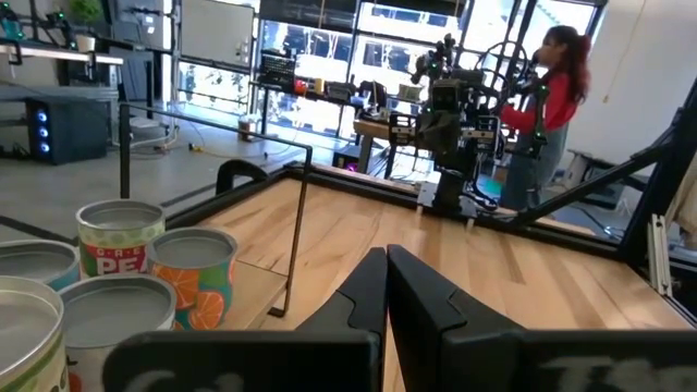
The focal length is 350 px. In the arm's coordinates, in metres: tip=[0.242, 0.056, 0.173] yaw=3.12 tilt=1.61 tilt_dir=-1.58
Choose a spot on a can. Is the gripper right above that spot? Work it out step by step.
Can: at (120, 223)
Going straight down, the gripper lands: below the picture
Error right in the picture ≈ -0.190 m
Error up in the picture ≈ 0.172 m
Picture right, in the arm's axes = (cos(yaw), sin(yaw)) = (cos(3.12), sin(3.12)) = (-1.000, 0.022)
Picture up, in the arm's axes = (-sin(yaw), cos(yaw)) = (-0.022, -1.000)
Move = error right × picture right + error up × picture up = -0.190 × (-1.000, 0.022) + 0.172 × (-0.022, -1.000) = (0.186, -0.176) m
Target = tip + move = (0.242, 0.056) + (0.186, -0.176) = (0.428, -0.120) m
Distance to move = √(0.186² + (-0.176)²) = 0.256 m
Lined up (within 0.02 m)? 0.256 ≥ 0.02, so no
